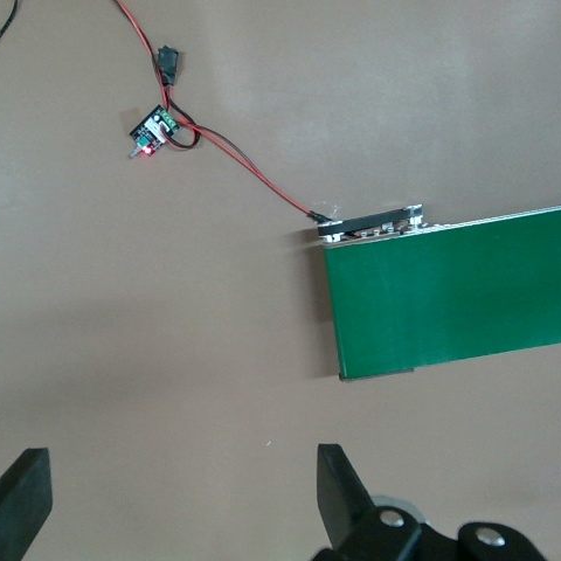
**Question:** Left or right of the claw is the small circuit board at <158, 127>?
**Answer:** left

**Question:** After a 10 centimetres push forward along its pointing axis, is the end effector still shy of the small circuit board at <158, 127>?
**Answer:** yes

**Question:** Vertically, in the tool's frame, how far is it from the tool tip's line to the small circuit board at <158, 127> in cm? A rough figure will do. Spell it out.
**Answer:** up: twenty-one centimetres

